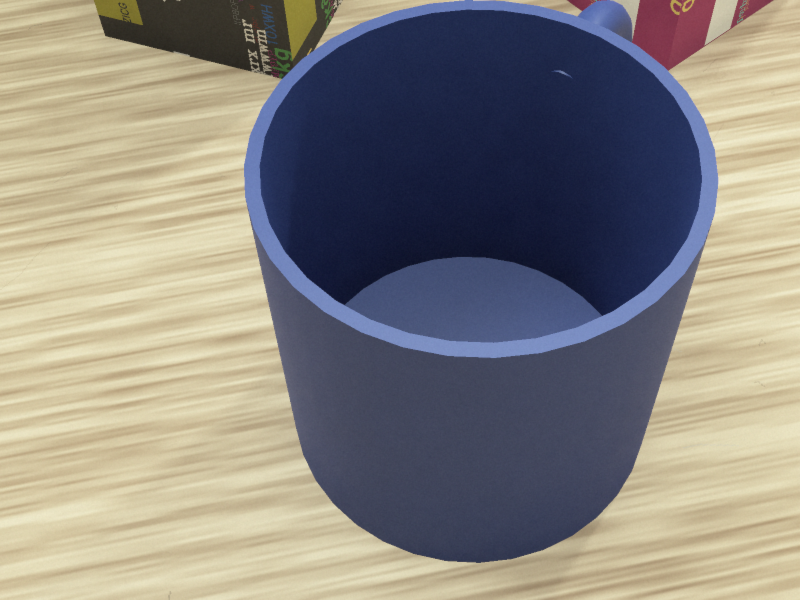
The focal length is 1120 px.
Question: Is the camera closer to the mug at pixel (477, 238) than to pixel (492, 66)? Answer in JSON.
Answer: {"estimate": false}

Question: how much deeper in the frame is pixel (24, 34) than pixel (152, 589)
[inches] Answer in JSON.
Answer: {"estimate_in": 4.3}

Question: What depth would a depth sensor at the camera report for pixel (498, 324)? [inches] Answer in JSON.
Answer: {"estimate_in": 11.6}

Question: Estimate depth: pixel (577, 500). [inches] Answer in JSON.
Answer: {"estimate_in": 9.8}

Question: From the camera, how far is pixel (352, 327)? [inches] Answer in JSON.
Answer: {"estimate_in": 7.6}

